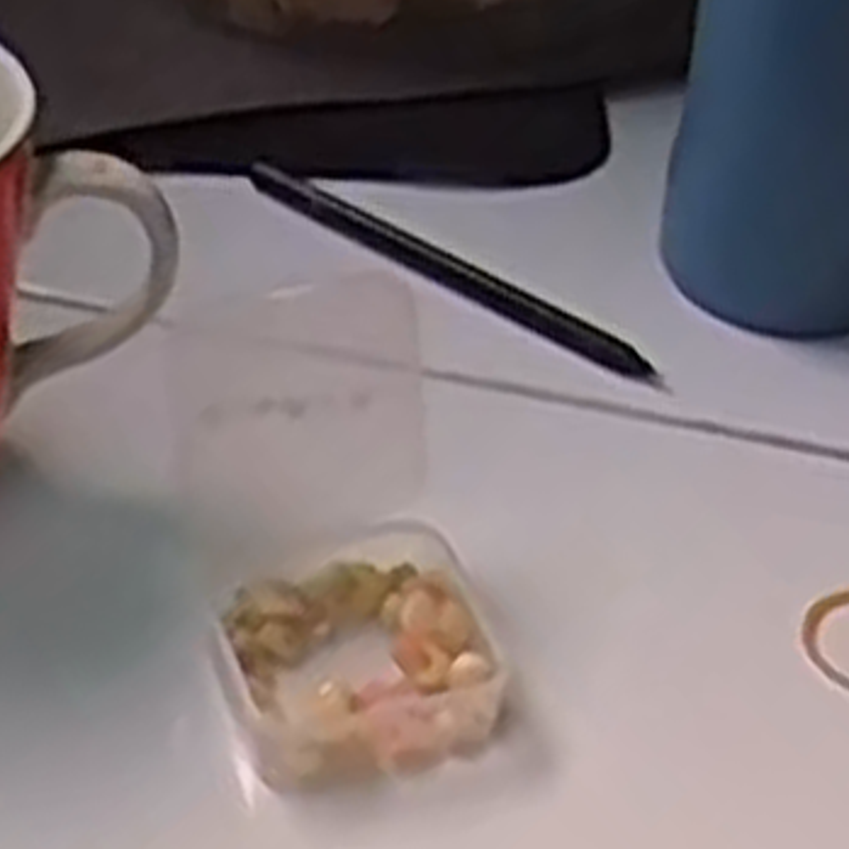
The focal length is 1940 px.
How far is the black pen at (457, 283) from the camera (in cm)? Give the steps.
Opposite edges: (248, 169), (660, 378)
Physical size across the view: about 12.7 cm
Apparent size = sqrt((660 - 248)^2 + (378 - 169)^2) = 462 px
Distance from the camera = focal length * physical size / apparent size = 1940 * 12.7 / 462 = 53.3 cm
